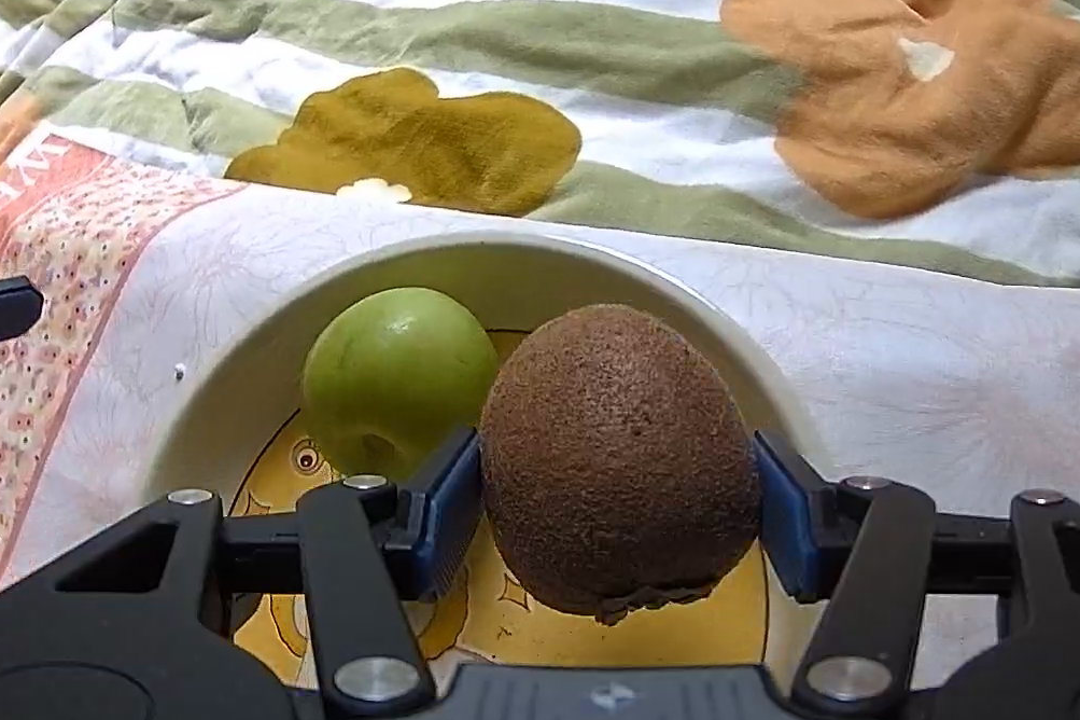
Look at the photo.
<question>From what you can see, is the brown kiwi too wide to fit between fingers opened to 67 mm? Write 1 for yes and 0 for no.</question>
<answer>0</answer>
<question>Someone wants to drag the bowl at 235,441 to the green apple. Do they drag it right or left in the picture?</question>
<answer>right</answer>
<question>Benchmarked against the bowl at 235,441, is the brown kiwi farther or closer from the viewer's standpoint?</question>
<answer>closer</answer>
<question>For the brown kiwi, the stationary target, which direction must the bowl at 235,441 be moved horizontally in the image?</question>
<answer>right</answer>
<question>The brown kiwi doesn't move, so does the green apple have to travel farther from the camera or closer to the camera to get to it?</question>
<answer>closer</answer>
